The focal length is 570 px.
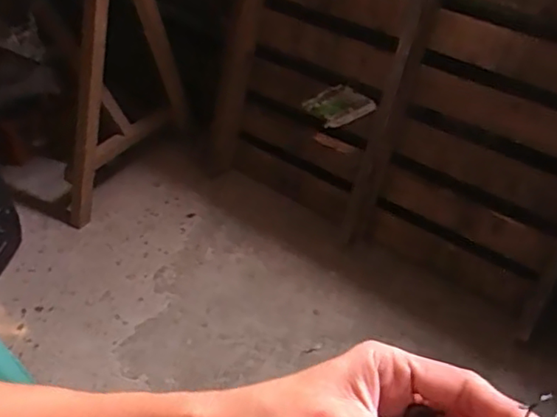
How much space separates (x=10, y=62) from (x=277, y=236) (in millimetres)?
1069

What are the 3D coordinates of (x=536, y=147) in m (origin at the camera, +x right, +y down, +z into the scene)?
(0.553, -0.129, 1.227)

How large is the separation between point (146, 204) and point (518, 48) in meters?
1.027

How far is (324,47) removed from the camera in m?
1.446

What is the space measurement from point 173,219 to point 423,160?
68.1 centimetres

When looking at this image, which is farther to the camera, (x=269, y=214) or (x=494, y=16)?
(x=269, y=214)

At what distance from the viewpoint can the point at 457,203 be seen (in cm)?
137.4

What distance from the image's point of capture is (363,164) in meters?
1.485

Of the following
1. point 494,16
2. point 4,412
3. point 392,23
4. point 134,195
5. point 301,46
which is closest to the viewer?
point 4,412

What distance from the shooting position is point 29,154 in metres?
1.684

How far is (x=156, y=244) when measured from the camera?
4.924ft

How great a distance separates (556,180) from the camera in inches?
47.53

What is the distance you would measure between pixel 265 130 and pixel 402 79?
0.435 metres

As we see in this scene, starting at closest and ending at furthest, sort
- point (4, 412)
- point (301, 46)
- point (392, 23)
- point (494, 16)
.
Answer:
point (4, 412), point (494, 16), point (392, 23), point (301, 46)

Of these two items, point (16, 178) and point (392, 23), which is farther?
point (16, 178)

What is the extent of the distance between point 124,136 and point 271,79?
43.4cm

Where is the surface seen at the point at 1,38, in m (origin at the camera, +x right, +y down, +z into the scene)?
(-1.040, -0.635, 2.202)

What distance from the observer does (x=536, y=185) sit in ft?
4.068

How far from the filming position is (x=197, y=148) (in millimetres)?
1721

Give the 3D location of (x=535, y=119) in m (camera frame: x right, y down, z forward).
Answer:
(0.543, -0.186, 1.210)

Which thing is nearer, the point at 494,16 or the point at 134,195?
the point at 494,16

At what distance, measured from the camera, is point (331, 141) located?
152.2 centimetres

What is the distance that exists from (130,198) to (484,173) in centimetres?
95.4
